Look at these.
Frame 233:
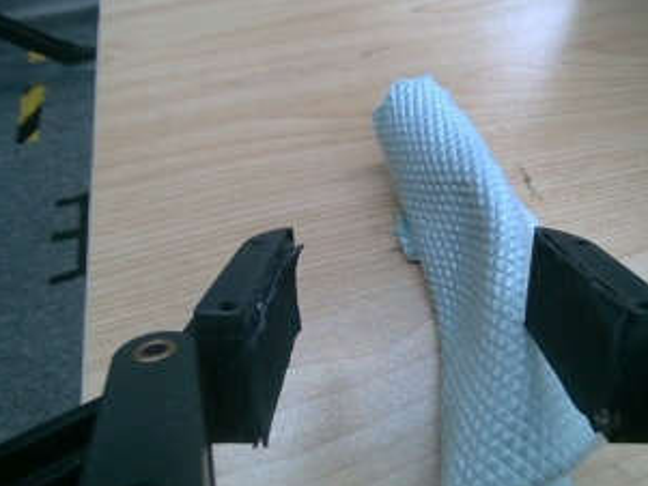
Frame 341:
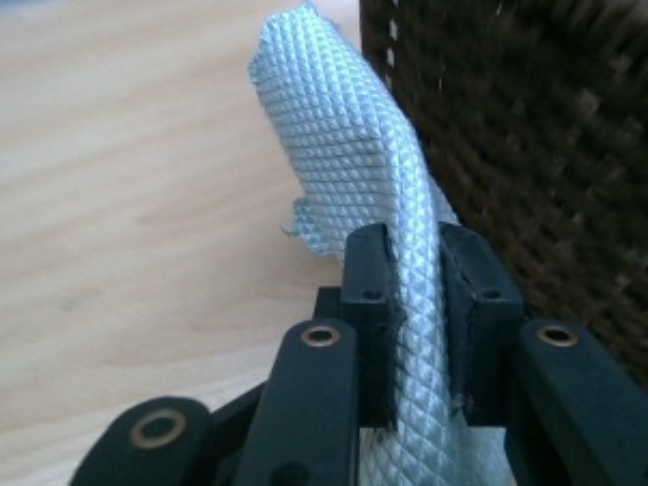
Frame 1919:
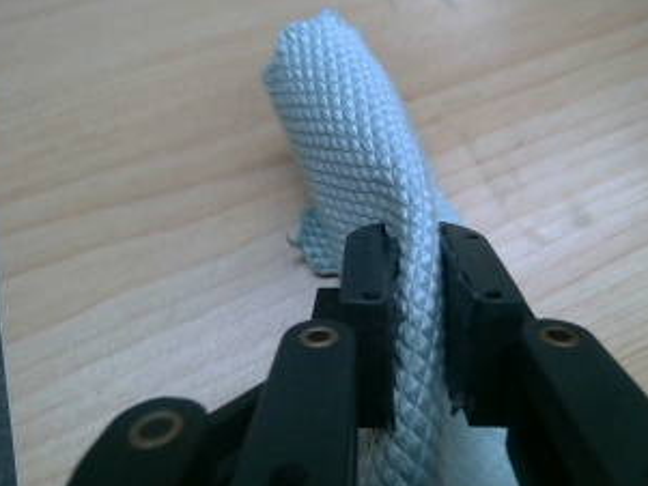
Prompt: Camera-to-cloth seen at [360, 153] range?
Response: Approximately 98 mm.

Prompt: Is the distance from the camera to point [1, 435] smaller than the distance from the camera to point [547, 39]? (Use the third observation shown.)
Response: No.

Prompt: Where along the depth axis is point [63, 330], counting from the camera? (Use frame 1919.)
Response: Approximately 135 mm.

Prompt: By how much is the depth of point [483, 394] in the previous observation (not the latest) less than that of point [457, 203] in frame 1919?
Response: 63 mm.

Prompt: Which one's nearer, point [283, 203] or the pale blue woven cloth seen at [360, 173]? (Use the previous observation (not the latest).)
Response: The pale blue woven cloth seen at [360, 173].

